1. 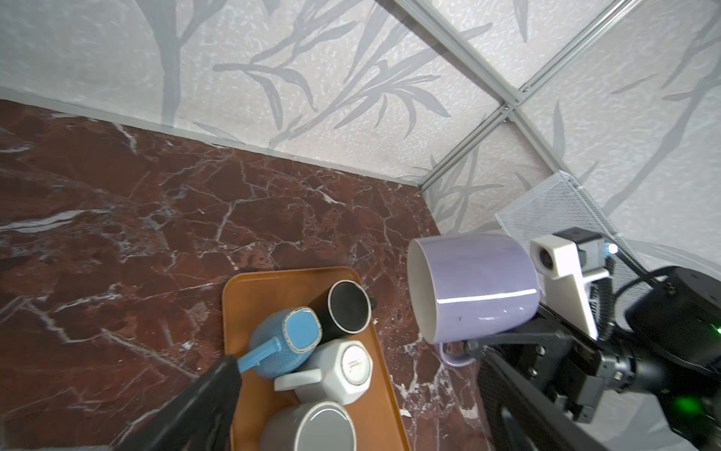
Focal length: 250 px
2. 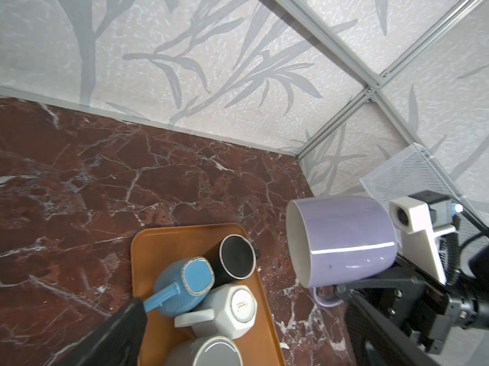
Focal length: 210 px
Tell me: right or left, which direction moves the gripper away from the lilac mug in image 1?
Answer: left
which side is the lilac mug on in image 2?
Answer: right
